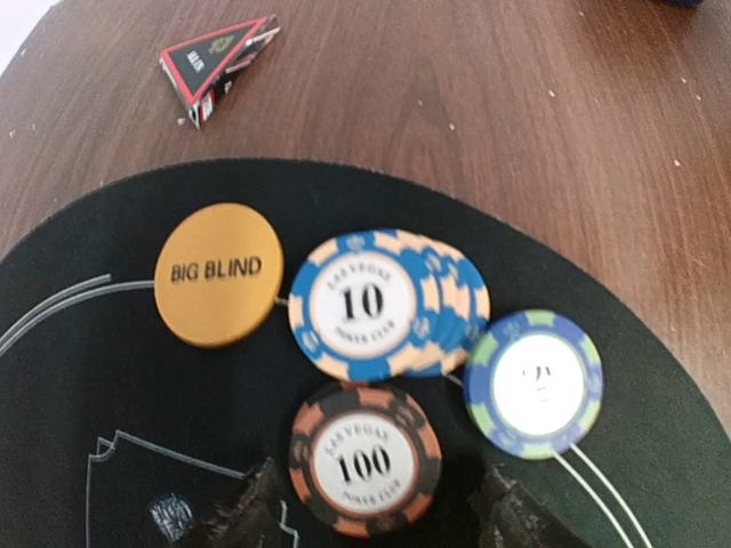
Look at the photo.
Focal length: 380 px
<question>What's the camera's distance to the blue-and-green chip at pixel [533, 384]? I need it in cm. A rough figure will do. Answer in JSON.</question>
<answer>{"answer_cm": 9}</answer>
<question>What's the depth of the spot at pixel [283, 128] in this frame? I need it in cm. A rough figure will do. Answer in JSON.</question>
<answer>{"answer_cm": 14}</answer>
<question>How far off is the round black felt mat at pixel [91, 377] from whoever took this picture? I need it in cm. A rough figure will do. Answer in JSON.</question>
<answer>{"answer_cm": 12}</answer>
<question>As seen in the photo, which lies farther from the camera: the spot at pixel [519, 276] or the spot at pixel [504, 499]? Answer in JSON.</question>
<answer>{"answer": "spot at pixel [519, 276]"}</answer>
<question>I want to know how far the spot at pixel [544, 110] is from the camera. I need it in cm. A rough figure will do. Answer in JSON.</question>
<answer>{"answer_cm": 13}</answer>
